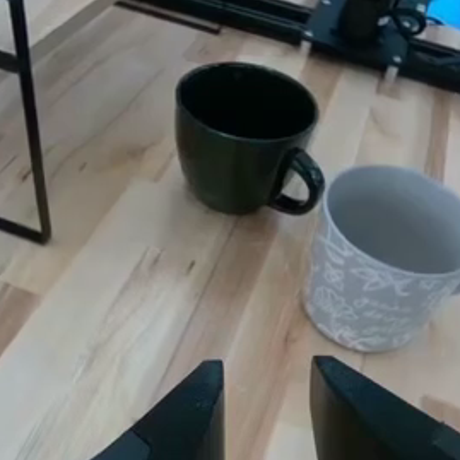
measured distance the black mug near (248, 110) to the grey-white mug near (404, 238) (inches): 6.9
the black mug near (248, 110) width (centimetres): 9.9
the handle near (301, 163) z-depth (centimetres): 41.6
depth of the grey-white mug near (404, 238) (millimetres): 403
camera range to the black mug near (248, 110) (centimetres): 47.5
